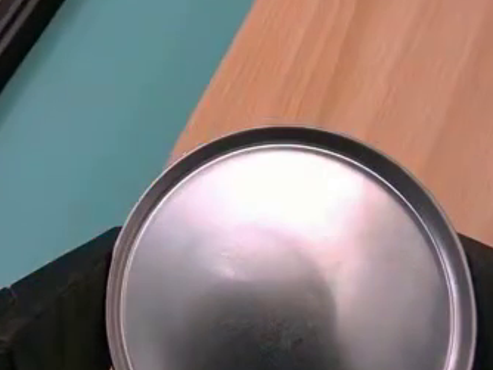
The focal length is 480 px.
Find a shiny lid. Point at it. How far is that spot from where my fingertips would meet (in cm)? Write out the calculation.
Where the fingertips would meet: at (281, 248), depth ≈ 11.0 cm
Shiny lid: at (290, 316), depth ≈ 8.6 cm
Ahead = object depth − fingertip depth = 8.6 − 11.0 = -2.4 cm
Right of the fingertips ≈ -0.1 cm
Down from the fingertips ≈ 0.8 cm
Distance = √(ahead² + right² + down²) = √((-2.4)² + (-0.1)² + 0.8²) = 2.5 cm
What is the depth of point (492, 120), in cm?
21.3
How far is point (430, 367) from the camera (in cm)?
8.1
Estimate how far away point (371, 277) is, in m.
0.087
